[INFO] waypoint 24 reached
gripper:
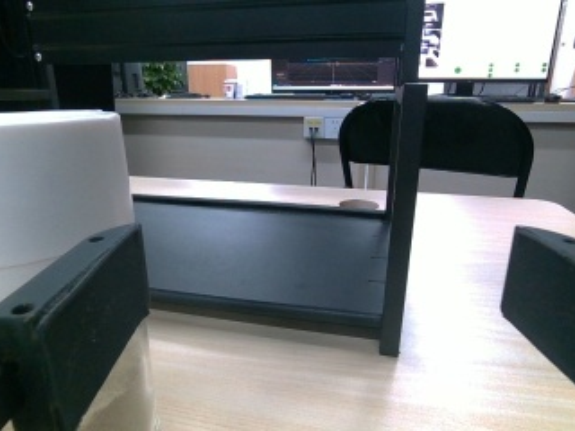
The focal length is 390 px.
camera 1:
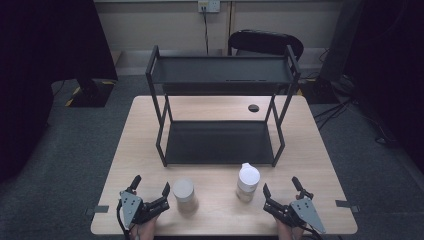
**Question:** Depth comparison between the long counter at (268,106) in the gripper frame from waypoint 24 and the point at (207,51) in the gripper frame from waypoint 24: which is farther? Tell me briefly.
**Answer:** The long counter at (268,106) in the gripper frame from waypoint 24.

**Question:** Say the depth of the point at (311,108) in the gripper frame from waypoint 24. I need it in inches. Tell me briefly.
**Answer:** The point at (311,108) in the gripper frame from waypoint 24 sits about 63.1 inches away.

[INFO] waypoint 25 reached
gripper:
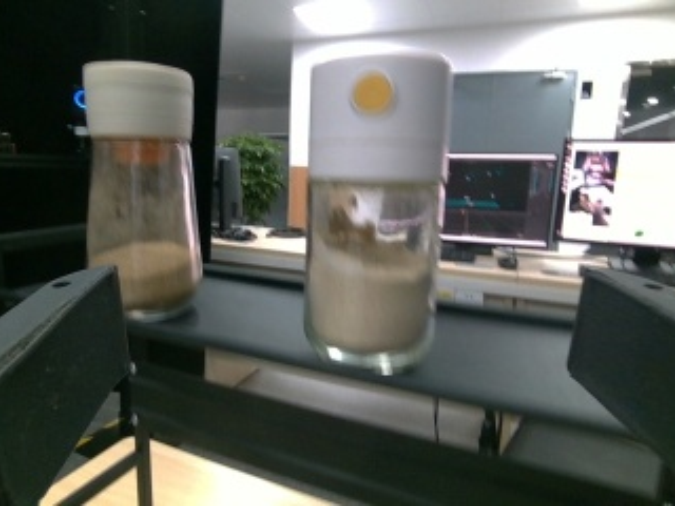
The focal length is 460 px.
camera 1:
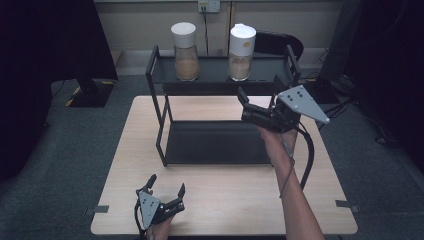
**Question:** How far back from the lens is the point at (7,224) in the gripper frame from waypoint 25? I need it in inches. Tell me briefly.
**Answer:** Approximately 48.5 inches.

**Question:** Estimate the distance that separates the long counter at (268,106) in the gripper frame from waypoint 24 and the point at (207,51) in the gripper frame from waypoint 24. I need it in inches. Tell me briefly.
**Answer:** My estimate is 51.4 inches.

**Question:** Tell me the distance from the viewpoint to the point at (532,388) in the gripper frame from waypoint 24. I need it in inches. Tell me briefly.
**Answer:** Somewhere near 7.5 inches.

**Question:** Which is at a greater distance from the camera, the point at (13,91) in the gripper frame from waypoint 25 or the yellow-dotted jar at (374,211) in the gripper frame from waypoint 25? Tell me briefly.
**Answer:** That would be the point at (13,91) in the gripper frame from waypoint 25.

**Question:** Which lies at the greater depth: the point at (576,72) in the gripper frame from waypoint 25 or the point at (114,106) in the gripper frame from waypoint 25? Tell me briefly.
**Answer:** The point at (576,72) in the gripper frame from waypoint 25 is more distant.

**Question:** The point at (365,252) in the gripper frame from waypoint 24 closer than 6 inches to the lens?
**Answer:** No

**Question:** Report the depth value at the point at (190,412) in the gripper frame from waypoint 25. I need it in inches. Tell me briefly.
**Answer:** It's 13.8 inches away.

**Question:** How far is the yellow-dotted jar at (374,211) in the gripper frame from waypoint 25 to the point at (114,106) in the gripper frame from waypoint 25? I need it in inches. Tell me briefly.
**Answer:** Around 6.0 inches, point to point.

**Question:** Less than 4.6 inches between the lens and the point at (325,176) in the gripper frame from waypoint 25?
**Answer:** No

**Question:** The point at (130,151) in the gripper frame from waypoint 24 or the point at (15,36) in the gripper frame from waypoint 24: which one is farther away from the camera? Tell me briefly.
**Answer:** That would be the point at (130,151) in the gripper frame from waypoint 24.

